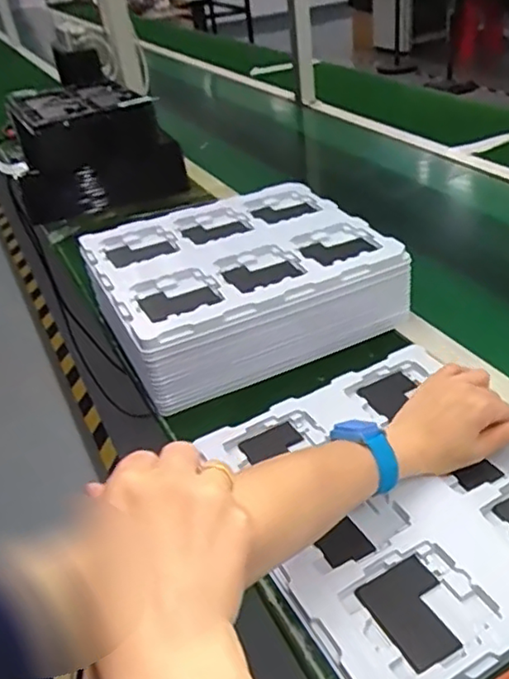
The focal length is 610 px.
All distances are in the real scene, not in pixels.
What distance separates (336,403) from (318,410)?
0.070ft

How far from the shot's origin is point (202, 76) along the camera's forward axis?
223.8 cm

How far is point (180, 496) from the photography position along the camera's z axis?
0.265 meters

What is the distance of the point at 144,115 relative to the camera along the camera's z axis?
1.146m

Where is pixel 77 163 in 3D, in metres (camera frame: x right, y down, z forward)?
(-0.328, -0.324, 1.214)

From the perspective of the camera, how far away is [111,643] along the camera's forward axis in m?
0.230

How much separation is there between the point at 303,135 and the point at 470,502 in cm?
138.9

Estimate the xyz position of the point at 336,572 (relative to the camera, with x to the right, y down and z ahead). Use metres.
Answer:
(0.063, 0.178, 0.452)

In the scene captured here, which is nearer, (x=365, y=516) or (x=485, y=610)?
(x=485, y=610)

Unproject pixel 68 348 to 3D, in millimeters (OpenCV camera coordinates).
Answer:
(-664, 37, 2280)

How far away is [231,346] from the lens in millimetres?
648

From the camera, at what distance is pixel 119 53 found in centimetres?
148.9

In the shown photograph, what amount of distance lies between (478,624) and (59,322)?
7.047 feet

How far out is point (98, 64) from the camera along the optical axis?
1.456 m

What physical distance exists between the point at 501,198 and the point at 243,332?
1.223 meters

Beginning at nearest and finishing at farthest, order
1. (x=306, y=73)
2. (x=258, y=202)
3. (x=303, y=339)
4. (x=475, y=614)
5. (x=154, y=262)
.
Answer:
1. (x=475, y=614)
2. (x=303, y=339)
3. (x=154, y=262)
4. (x=258, y=202)
5. (x=306, y=73)

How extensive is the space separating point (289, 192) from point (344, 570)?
572mm

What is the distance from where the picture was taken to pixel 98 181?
1232 millimetres

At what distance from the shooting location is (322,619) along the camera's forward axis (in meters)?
0.419

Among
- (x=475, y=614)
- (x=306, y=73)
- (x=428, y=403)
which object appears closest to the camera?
(x=475, y=614)

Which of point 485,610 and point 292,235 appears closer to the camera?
point 485,610

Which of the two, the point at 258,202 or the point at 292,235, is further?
the point at 258,202

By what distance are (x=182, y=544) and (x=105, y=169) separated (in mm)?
1084
